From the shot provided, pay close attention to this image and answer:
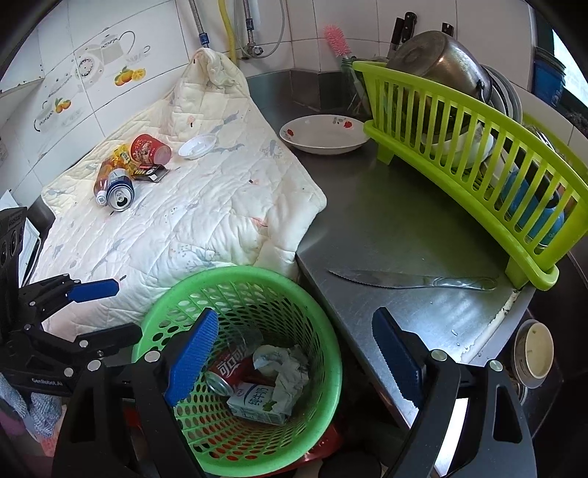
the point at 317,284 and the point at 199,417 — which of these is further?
the point at 199,417

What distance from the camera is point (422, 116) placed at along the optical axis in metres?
0.222

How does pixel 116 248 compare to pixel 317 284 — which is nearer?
pixel 317 284

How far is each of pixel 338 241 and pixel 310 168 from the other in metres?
0.167

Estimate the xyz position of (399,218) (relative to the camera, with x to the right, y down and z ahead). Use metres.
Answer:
(0.143, -0.043, 0.280)

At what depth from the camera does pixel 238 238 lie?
0.942ft

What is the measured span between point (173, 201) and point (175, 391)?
35.4 cm

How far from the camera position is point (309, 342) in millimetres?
303

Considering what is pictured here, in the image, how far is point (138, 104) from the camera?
0.445 meters

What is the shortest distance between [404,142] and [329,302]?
26.0 cm

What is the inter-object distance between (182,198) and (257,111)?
281mm

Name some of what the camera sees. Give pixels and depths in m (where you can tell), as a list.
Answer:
- steel counter (386, 228): 0.272 m
- lime dish rack (477, 146)
- white bowl (323, 134): 0.441 m
- serrated knife (404, 281): 0.225 m

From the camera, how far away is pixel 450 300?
0.662 feet

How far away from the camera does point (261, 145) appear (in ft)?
1.349

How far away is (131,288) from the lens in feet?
0.843

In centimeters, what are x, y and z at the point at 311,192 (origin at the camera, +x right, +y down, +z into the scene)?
(2.3, -7.2, 27.6)

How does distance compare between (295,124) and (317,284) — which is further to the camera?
(295,124)

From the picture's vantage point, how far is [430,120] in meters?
0.214
